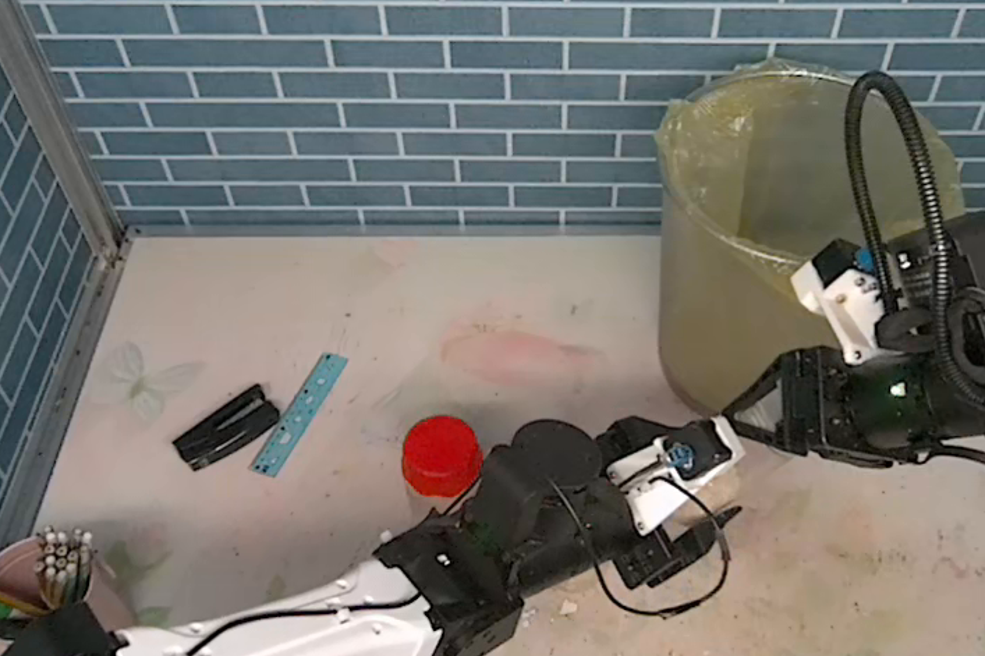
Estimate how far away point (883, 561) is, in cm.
96.9
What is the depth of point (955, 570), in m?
0.962
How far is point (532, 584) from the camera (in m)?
0.664
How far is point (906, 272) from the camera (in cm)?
59.0
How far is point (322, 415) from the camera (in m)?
1.067
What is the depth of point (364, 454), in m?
1.046
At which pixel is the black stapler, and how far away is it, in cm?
(243, 418), 103.4 cm
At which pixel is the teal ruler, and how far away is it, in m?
(305, 407), 1.074 m
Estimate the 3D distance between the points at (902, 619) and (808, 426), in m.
0.396
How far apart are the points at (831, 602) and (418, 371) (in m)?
0.481
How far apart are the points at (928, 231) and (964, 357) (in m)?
0.071
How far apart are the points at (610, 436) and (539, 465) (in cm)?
12.5
